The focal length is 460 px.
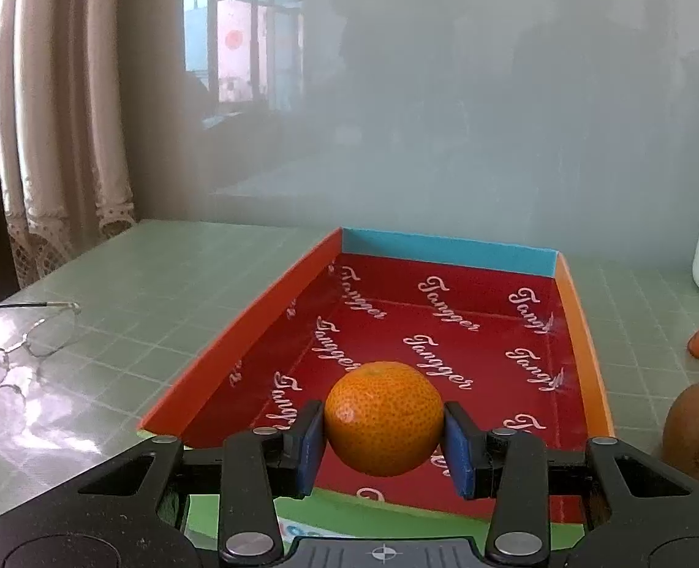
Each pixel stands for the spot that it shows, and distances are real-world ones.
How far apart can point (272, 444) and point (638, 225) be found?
19.11 inches

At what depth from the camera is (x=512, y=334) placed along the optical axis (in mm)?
306

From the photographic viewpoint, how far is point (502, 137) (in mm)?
457

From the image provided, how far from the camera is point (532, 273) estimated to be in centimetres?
31.0

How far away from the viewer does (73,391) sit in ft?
0.829

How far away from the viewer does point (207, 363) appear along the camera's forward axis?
19.1 cm

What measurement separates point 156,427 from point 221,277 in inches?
10.43

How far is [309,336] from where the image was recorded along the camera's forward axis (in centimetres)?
30.4

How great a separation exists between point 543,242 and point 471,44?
23.4 centimetres

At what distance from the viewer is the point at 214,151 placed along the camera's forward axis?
0.582 m

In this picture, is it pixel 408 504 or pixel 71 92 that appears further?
pixel 71 92

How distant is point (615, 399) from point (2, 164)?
2.463 feet

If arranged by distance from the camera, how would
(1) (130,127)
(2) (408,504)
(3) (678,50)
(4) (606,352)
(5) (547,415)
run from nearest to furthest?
1. (2) (408,504)
2. (5) (547,415)
3. (4) (606,352)
4. (3) (678,50)
5. (1) (130,127)

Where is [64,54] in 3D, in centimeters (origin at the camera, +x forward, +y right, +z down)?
(49.4, -40.6, -32.3)

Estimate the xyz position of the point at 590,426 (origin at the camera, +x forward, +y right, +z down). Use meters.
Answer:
(0.160, 0.096, 0.057)

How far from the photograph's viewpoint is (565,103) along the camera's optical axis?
1.374ft

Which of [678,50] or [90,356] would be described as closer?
[90,356]

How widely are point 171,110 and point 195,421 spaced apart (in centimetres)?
53.6

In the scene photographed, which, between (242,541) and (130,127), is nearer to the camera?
(242,541)

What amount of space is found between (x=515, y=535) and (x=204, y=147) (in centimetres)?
61.4

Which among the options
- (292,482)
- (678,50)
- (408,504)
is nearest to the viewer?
(292,482)

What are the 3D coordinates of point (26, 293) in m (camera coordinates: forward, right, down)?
(0.389, -0.335, 0.006)

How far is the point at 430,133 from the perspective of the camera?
1.585ft
